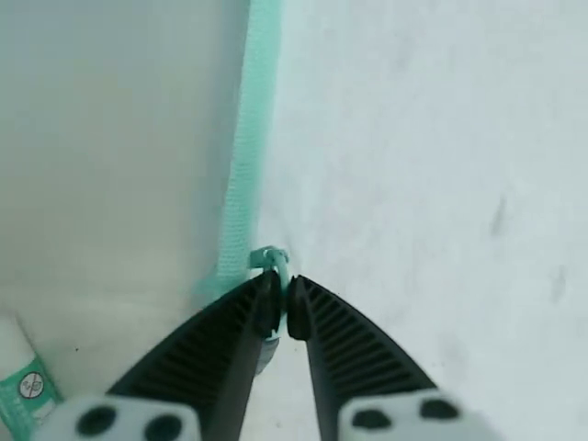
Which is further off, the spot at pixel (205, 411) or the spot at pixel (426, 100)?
the spot at pixel (426, 100)
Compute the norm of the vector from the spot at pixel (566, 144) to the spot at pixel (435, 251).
6.2 centimetres
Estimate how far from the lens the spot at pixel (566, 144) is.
15.4 centimetres
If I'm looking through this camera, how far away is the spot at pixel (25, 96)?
15.2 centimetres
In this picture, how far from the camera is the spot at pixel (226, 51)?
14.7 centimetres
